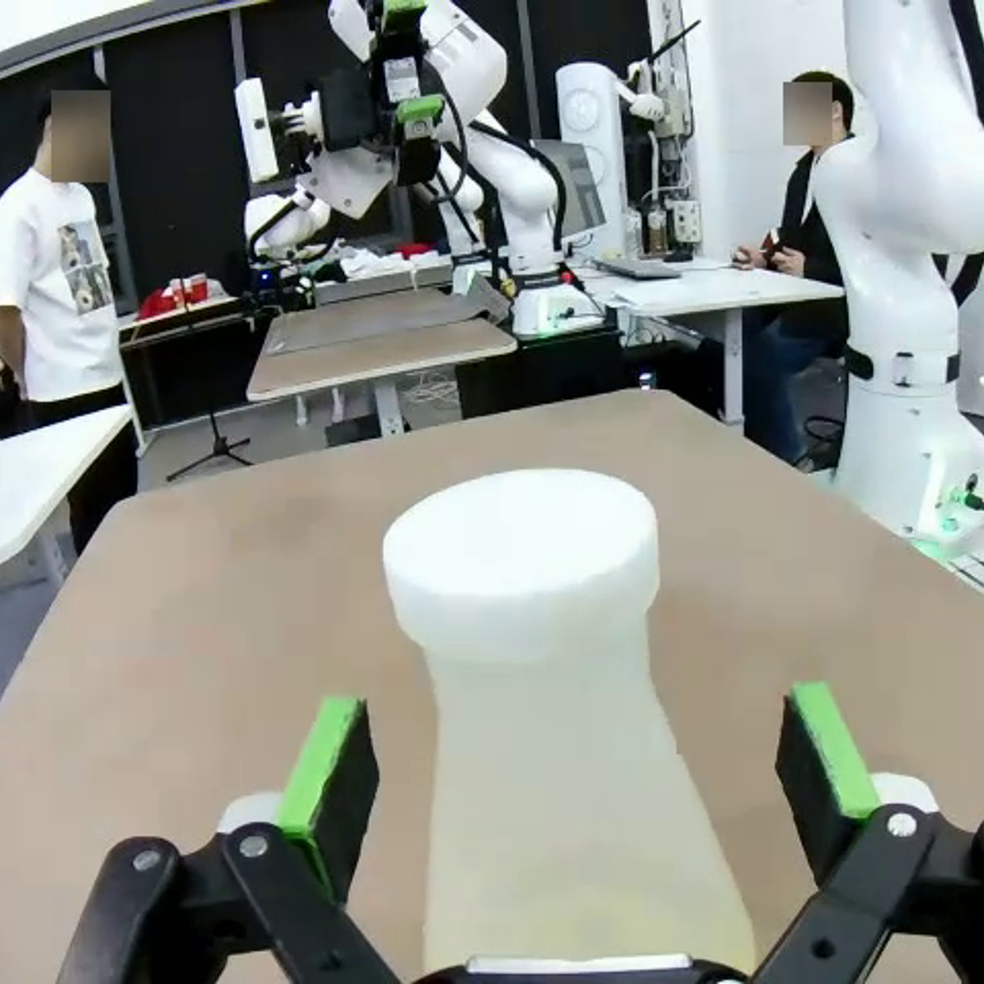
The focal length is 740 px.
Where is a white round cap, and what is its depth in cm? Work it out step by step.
Pixel: (507, 562)
Edges: (388, 586), (657, 541)
Span in pixels = √((657 - 388)² + (586 - 541)²) = 273 px
True span ≈ 5.0 cm
Distance from the camera = focal length × true span / span in pixels = 740 × 5.0 / 273 = 13.6 cm
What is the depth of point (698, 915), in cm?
15.8
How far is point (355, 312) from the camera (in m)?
2.269
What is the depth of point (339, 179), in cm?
50.1
